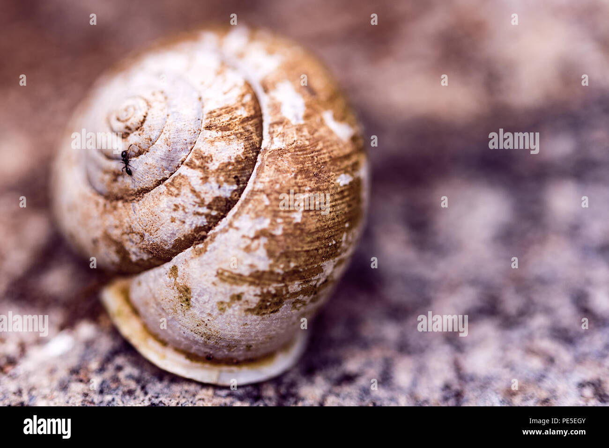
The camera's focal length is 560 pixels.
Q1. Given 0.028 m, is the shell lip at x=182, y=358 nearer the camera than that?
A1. No

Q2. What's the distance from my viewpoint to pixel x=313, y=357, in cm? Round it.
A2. Around 5 cm

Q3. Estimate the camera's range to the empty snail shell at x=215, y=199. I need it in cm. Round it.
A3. Around 4 cm

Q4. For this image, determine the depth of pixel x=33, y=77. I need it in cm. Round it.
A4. Around 7 cm

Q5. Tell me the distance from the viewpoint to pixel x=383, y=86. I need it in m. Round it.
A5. Around 0.06 m

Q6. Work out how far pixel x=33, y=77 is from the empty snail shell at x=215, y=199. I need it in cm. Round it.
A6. Around 4 cm

